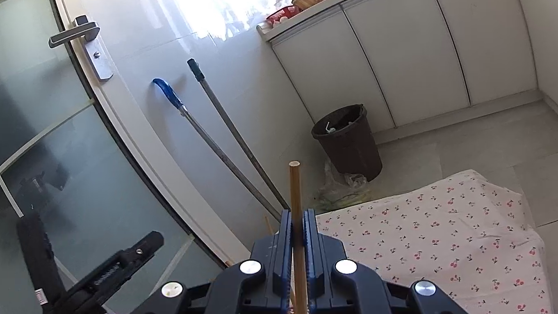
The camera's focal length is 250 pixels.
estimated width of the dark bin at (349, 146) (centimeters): 21.7
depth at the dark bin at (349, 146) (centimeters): 102.5
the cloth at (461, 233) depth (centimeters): 38.1
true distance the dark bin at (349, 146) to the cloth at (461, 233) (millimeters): 676
